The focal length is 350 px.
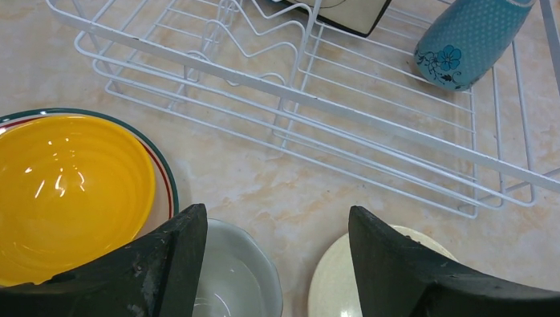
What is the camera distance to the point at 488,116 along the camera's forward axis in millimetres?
429

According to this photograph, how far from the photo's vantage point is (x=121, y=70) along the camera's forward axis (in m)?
0.361

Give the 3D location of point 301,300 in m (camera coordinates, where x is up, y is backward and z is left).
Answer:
(-0.115, -0.276, -0.017)

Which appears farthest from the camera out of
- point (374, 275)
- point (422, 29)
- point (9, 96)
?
point (422, 29)

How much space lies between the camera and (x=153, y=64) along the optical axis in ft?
1.224

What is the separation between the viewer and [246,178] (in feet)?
1.062

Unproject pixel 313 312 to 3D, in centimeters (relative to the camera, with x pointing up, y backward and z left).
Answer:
(-11.7, -25.8, -2.5)

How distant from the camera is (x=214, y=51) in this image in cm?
40.1

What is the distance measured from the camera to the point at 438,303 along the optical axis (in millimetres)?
66

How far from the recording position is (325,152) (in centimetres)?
35.5

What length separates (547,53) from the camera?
524mm

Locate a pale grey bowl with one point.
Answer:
[238, 290]

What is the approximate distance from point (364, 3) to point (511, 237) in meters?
0.291

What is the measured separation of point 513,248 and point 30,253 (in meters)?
0.408

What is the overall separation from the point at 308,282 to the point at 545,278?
0.771 feet

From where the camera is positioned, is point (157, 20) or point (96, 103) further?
point (157, 20)

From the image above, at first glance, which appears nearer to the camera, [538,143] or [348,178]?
[348,178]

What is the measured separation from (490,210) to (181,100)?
337mm

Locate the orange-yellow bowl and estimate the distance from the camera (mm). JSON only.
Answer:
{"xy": [46, 194], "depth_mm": 244}
